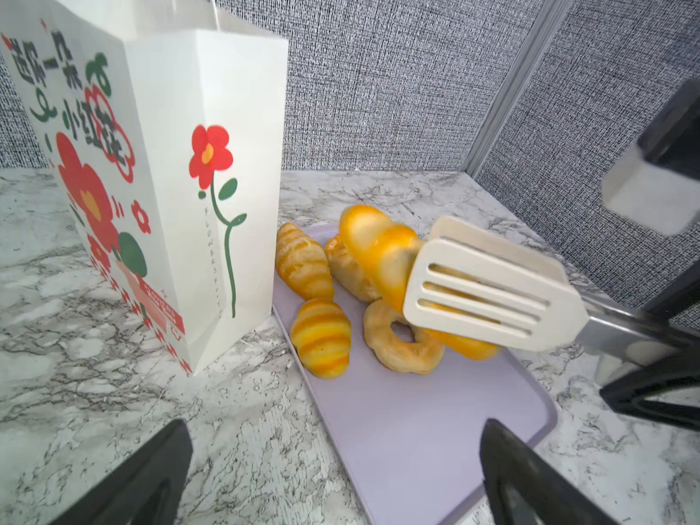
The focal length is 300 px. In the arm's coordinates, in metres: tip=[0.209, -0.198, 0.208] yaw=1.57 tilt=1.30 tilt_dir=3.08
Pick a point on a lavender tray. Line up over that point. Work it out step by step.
Lavender tray: pixel (423, 431)
Where the gripper would land: below the image
Gap right in the image ≈ 0.145 m
Gap up in the image ≈ 0.082 m
Image right, in the arm's axes = (cos(yaw), sin(yaw)) = (cos(1.57), sin(1.57)) = (0.001, 1.000)
Image up, in the arm's axes = (-sin(yaw), cos(yaw)) = (-1.000, 0.001)
Move = gap right × image right + gap up × image up = 0.145 × (0.001, 1.000) + 0.082 × (-1.000, 0.001) = (-0.082, 0.145) m
Target = tip + move = (0.209, -0.198) + (-0.082, 0.145) = (0.127, -0.053) m
Length of the move = √((-0.082)² + 0.145²) = 0.167 m
Lined up already (within 0.02 m)? 0.167 ≥ 0.02, so no
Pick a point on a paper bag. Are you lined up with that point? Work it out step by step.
Paper bag: pixel (189, 179)
Where the gripper would land: below the image
Gap right in the image ≈ -0.091 m
Gap up in the image ≈ 0.145 m
Image right, in the arm's axes = (cos(yaw), sin(yaw)) = (cos(1.57), sin(1.57)) = (0.001, 1.000)
Image up, in the arm's axes = (-sin(yaw), cos(yaw)) = (-1.000, 0.001)
Move = gap right × image right + gap up × image up = -0.091 × (0.001, 1.000) + 0.145 × (-1.000, 0.001) = (-0.145, -0.091) m
Target = tip + move = (0.209, -0.198) + (-0.145, -0.091) = (0.064, -0.289) m
Length of the move = √((-0.145)² + (-0.091)²) = 0.171 m
Lined up (within 0.02 m)? 0.171 ≥ 0.02, so no
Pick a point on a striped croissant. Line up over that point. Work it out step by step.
Striped croissant: pixel (377, 252)
Where the gripper would land: below the image
Gap right in the image ≈ 0.035 m
Gap up in the image ≈ 0.111 m
Image right, in the arm's axes = (cos(yaw), sin(yaw)) = (cos(1.57), sin(1.57)) = (0.001, 1.000)
Image up, in the arm's axes = (-sin(yaw), cos(yaw)) = (-1.000, 0.001)
Move = gap right × image right + gap up × image up = 0.035 × (0.001, 1.000) + 0.111 × (-1.000, 0.001) = (-0.111, 0.035) m
Target = tip + move = (0.209, -0.198) + (-0.111, 0.035) = (0.098, -0.163) m
Length of the move = √((-0.111)² + 0.035²) = 0.116 m
Lined up already (within 0.02 m)? 0.116 ≥ 0.02, so no
